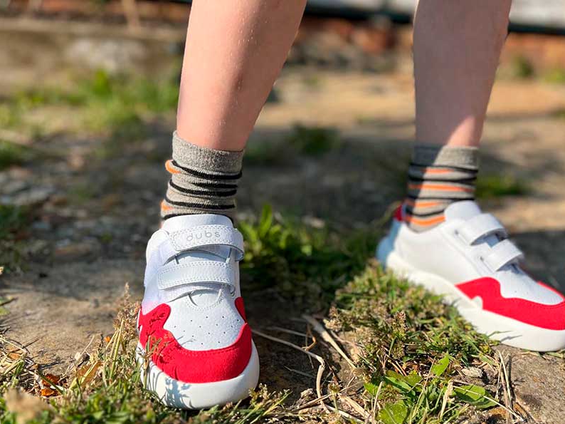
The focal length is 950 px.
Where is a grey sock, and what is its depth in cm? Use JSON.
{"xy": [201, 180], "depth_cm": 72.3}
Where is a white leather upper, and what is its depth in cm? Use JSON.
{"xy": [470, 252], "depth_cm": 80.5}
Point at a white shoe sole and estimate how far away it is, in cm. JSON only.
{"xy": [476, 310], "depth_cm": 79.5}
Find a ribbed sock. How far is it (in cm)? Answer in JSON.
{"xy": [438, 182], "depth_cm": 83.3}
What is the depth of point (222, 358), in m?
0.677
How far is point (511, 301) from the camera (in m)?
0.776
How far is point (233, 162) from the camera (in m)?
0.730
